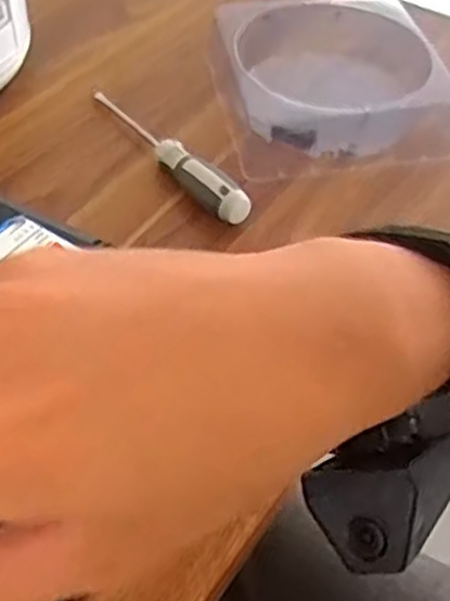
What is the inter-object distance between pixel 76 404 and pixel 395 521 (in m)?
0.105

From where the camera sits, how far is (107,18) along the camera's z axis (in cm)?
68.9

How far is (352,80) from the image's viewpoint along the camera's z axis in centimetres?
64.8

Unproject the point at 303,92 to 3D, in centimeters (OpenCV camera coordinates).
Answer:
(7.0, -18.6, 65.5)

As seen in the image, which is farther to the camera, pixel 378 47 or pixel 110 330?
pixel 378 47

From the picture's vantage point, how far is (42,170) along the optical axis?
1.770 ft

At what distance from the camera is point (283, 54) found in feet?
2.102

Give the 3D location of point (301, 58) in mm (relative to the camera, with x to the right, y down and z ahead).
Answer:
(68, -213, 642)

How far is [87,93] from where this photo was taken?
1.977ft

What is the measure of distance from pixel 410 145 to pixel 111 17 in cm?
31.7

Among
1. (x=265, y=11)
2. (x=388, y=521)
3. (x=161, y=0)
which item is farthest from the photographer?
(x=161, y=0)

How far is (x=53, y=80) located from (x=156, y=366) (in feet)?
1.741

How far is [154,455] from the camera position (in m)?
0.149

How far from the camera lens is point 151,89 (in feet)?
2.067

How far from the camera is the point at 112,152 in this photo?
565 mm

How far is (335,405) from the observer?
16.9 centimetres

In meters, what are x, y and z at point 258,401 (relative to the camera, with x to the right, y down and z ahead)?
(0.007, 0.021, 0.158)

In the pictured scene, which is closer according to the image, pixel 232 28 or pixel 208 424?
pixel 208 424

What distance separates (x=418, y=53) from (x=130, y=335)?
552 mm

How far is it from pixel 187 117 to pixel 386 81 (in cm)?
18.1

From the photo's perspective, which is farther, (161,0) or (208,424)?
(161,0)

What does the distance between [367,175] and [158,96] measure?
0.199 m

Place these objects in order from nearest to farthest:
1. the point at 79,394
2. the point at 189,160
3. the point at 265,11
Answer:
the point at 79,394 → the point at 189,160 → the point at 265,11
